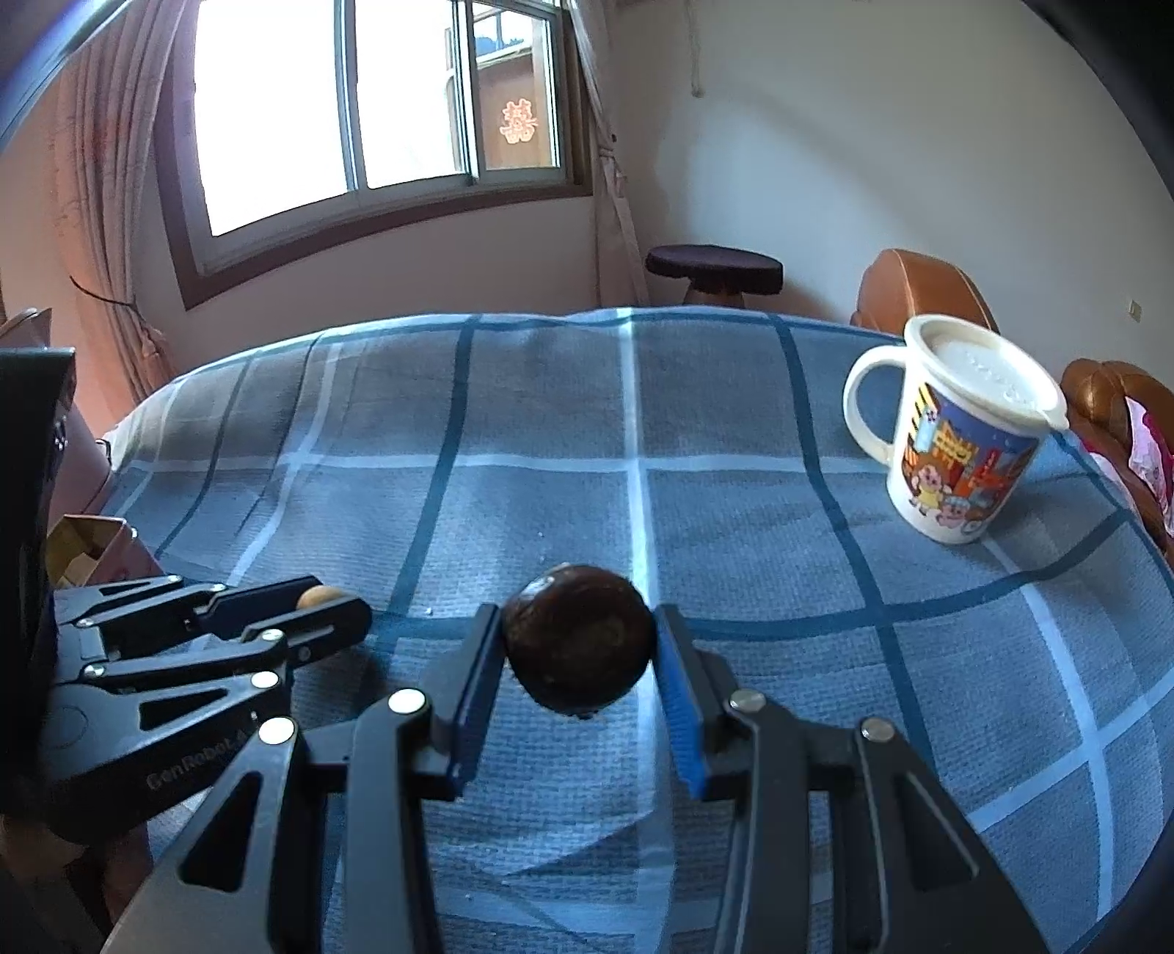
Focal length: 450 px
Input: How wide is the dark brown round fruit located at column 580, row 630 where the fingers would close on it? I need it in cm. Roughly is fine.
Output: 4
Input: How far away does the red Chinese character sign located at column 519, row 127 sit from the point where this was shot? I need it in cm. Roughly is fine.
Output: 151
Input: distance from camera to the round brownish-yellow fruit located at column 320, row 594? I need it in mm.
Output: 155
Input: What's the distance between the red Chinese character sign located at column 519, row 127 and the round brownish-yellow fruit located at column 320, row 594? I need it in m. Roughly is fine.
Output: 2.21
